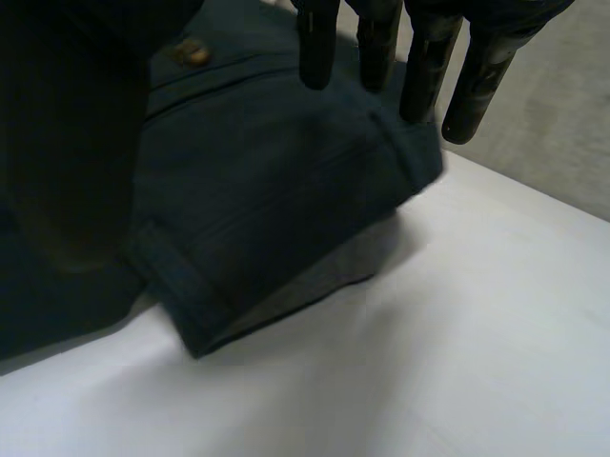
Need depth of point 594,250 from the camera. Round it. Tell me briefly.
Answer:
46cm.
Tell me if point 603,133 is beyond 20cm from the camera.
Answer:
Yes.
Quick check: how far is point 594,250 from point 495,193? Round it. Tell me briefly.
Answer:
Close to 14cm.
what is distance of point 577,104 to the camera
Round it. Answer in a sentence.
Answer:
It's roughly 54cm from the lens.
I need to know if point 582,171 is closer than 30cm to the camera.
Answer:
No.
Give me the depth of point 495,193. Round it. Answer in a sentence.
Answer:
I'd say 53cm.
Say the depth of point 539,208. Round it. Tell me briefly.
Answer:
Around 52cm.
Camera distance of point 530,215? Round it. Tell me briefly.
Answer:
Depth: 50cm.
